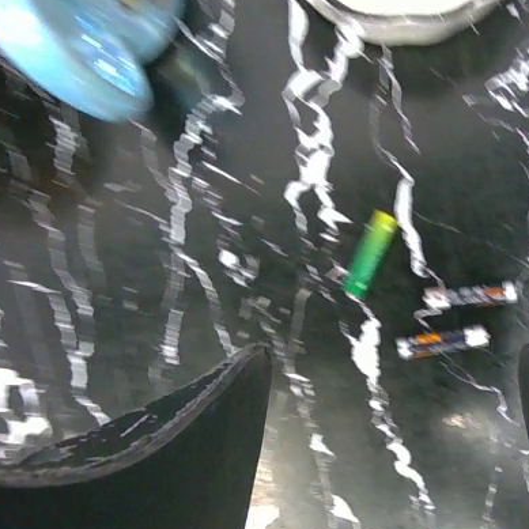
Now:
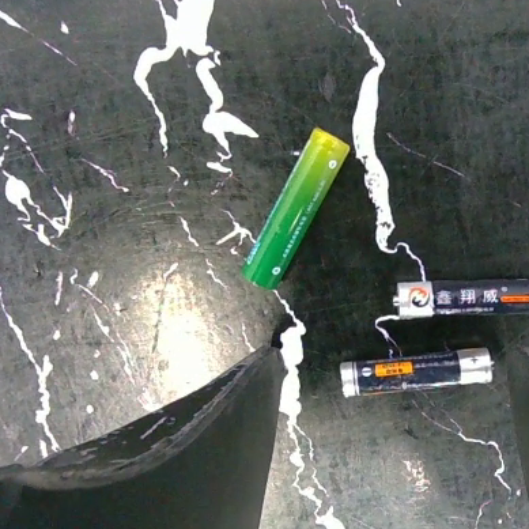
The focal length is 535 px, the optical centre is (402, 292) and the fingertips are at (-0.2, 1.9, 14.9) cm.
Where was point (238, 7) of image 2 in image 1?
[341, 162]
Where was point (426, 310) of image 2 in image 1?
[442, 303]
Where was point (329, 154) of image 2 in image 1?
[387, 224]
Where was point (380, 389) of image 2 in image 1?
[421, 352]
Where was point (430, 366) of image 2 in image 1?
[449, 335]
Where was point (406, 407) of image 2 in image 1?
[439, 367]
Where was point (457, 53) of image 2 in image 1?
[448, 170]
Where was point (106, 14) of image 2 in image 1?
[272, 168]
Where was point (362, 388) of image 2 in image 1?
[411, 352]
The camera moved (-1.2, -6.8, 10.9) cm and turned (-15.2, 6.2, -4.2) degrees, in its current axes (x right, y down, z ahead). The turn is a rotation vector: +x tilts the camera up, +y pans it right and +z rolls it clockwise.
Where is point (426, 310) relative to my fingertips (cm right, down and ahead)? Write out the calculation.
In image 1: (442, 303)
Lens distortion: small
With the camera's turn undone = (442, 303) rotated by (15.2, -6.2, 4.2) degrees = (388, 159)
Shift in y = 159 - 310 = -151 px
Pixels from centre = 159 - 292 = -133 px
Depth = (focal length * move down - pixels from centre * move ahead) / shift = (535 * (-6.8) - (-133) * 10.9) / (-151) = (-3638 - (-1449.7)) / (-151) = -2188.3 / (-151) = 14.5 cm
Right of the camera = (x - centre x) * depth / focal length = (426 - 402) * 14.5 / 535 = 0.7 cm
Down from the camera = (y - centre y) * depth / focal length = (310 - 292) * 14.5 / 535 = 0.5 cm
Offset = (right, down, depth) - fingertips = (0.7, 0.5, 14.5) - (-0.2, 1.9, 14.9) = (0.9, -1.4, -0.4) cm
If I closed now, would that point be between the fingertips? maybe
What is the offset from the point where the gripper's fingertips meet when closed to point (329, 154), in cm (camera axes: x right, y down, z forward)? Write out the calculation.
In image 1: (387, 224)
Lens distortion: small
With the camera's turn undone = (387, 224) rotated by (15.2, -6.2, 4.2) degrees = (336, 66)
Shift in y = 66 - 154 = -88 px
Pixels from centre = 66 - 292 = -226 px
Depth = (focal length * move down - pixels from centre * move ahead) / shift = (535 * (-6.8) - (-226) * 10.9) / (-88) = (-3638 - (-2463.4)) / (-88) = -1174.6 / (-88) = 13.3 cm
Right of the camera = (x - centre x) * depth / focal length = (329 - 402) * 13.3 / 535 = -1.8 cm
Down from the camera = (y - centre y) * depth / focal length = (154 - 292) * 13.3 / 535 = -3.4 cm
Offset = (right, down, depth) - fingertips = (-1.8, -3.4, 13.3) - (-0.2, 1.9, 14.9) = (-1.6, -5.3, -1.6) cm
If I closed now, would that point be between the fingertips? no
